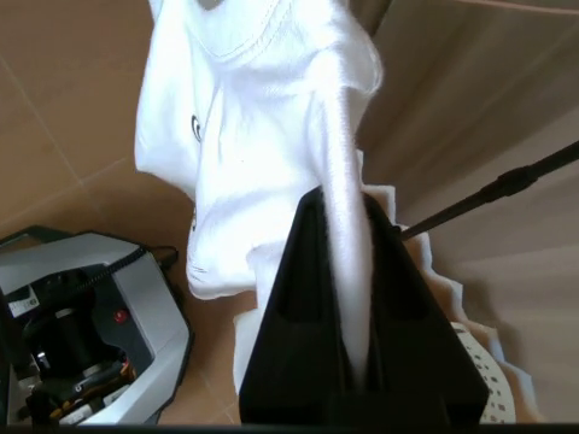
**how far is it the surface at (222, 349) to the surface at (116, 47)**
That's roughly 3.4 ft.

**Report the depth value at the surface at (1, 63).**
Approximately 4.1 ft.

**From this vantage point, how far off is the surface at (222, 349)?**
3.8 ft, roughly.

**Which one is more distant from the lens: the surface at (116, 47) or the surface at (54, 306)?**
The surface at (116, 47) is further away.

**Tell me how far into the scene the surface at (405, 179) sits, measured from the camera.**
3.9 ft.

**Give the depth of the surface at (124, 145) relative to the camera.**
4.1 ft or so.

